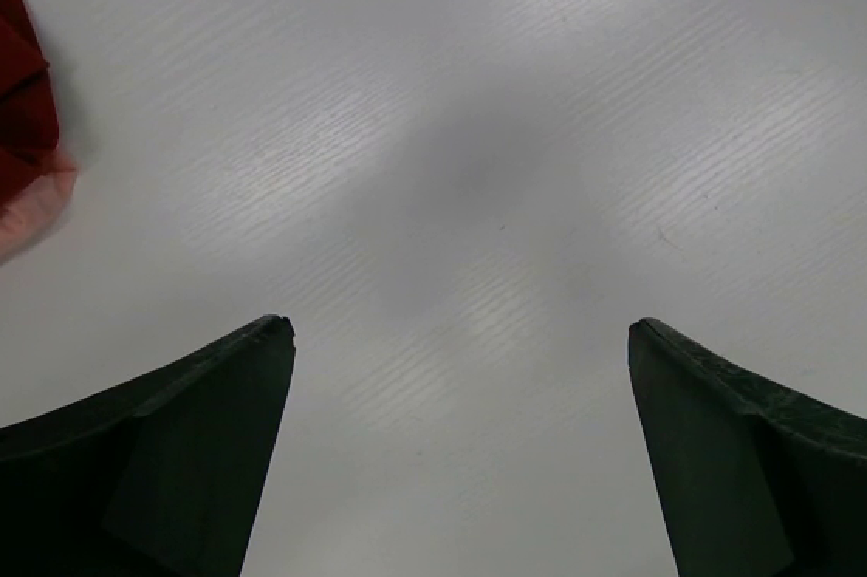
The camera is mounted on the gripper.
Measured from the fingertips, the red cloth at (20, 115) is 0.217 m away.
